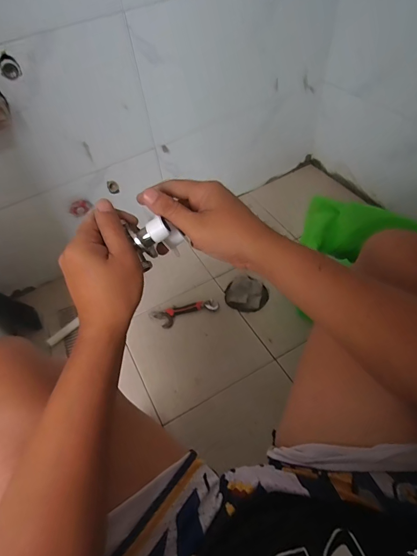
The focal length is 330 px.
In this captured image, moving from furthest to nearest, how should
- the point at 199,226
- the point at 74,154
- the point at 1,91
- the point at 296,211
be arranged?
the point at 296,211, the point at 74,154, the point at 1,91, the point at 199,226

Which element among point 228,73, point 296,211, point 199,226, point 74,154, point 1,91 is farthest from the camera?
point 296,211

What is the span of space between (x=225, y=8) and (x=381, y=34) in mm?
400

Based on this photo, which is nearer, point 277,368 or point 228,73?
point 277,368

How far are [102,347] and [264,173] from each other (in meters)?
1.057

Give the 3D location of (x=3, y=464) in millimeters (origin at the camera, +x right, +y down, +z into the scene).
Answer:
(-182, 166, 296)

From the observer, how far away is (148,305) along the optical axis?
97.8cm

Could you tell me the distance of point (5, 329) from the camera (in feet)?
2.834

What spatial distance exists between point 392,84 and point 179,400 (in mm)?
964

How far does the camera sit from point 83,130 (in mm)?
782

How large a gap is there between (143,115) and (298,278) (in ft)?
2.269

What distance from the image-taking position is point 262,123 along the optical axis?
1.070 metres

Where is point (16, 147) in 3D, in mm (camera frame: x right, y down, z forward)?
(-427, -289, 741)

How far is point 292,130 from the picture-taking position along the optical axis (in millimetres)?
1147

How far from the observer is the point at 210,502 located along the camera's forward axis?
0.387 m

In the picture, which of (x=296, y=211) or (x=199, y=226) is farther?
(x=296, y=211)

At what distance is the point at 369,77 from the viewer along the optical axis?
925 millimetres

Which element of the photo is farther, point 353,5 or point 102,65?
point 353,5

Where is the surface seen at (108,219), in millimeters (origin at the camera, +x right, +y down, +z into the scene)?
(-98, -56, 325)

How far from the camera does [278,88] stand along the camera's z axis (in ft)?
3.267

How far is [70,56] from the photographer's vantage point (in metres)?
0.672

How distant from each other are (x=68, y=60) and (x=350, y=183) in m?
0.920

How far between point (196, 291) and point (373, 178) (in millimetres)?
673
